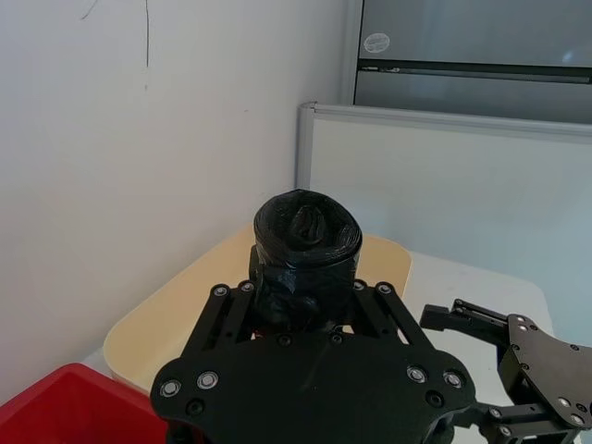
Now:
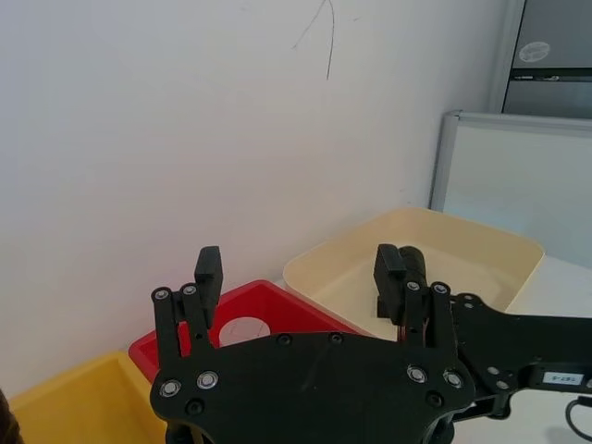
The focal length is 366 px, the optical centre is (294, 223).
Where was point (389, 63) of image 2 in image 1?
[232, 46]
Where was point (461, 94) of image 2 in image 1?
[314, 84]
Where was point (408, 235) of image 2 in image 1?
hidden
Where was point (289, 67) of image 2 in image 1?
[82, 44]
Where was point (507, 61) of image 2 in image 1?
[354, 50]
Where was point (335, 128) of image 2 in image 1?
[169, 126]
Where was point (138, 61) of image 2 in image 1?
out of view
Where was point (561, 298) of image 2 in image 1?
[425, 289]
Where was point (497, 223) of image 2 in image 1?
[360, 216]
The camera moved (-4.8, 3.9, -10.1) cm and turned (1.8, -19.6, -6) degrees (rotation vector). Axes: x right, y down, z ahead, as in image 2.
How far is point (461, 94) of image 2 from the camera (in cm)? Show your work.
Match in image 1: (314, 84)
Lens distortion: small
Corrected for the turn = (314, 84) rotated by (-1.8, 19.6, 6) degrees = (462, 95)
Disparity in x = 462 − 461 = 1 px, too small to triangulate
Estimated depth ≈ 91.3 cm
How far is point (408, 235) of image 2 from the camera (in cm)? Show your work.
Match in image 1: hidden, so can't triangulate
Estimated depth ≈ 77.5 cm
